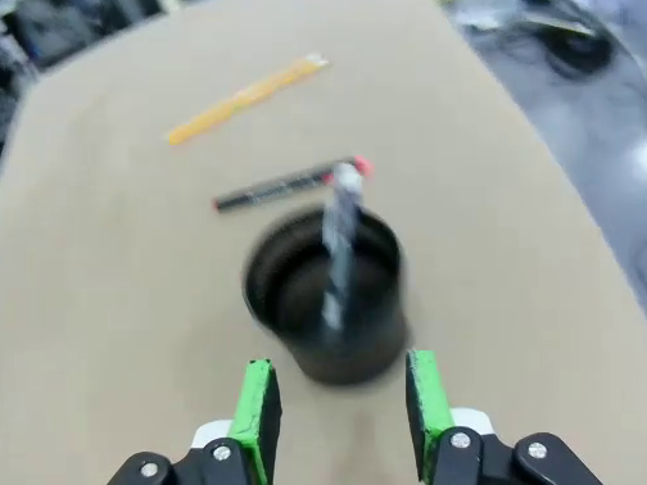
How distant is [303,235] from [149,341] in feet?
0.533

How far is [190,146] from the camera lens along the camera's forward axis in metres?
0.445

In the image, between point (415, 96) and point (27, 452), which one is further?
point (415, 96)

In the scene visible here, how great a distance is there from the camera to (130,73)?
21.99 inches

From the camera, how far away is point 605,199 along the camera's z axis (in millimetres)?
1281

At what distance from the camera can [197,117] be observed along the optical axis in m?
0.469

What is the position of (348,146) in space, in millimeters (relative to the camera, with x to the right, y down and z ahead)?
(21, -83, 401)

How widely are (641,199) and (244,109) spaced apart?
1359 mm

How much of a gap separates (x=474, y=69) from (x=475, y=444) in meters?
0.410

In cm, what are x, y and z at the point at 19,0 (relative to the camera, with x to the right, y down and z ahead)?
(-175.6, -144.0, 203.9)

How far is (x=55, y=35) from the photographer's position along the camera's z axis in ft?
8.414

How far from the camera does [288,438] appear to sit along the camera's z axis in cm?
28.3

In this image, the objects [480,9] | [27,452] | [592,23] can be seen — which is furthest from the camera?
[480,9]

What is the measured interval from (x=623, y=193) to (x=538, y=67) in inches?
26.75

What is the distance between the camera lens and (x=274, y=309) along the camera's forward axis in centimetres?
26.9

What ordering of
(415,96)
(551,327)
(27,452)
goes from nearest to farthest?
1. (551,327)
2. (27,452)
3. (415,96)

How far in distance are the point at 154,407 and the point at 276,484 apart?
10.9cm

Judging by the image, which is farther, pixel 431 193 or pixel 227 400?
pixel 431 193

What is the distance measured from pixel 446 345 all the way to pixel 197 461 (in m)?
0.222

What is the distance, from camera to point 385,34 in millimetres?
483

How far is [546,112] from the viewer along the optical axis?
4.989 ft

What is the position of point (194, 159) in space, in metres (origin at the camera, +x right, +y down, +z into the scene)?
(-0.124, -0.081, 0.434)

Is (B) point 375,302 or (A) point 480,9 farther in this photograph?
(A) point 480,9
